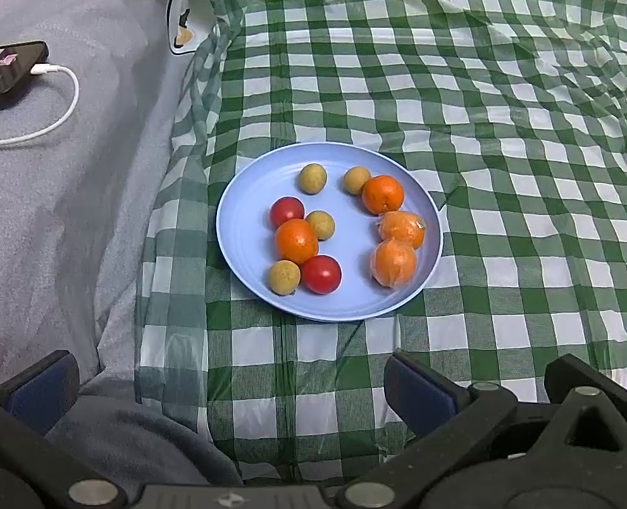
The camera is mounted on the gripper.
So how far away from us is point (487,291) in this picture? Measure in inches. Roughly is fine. 16 inches
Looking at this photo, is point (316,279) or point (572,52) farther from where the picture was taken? point (572,52)
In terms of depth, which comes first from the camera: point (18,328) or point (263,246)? point (18,328)
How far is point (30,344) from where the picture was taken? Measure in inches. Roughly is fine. 10 inches
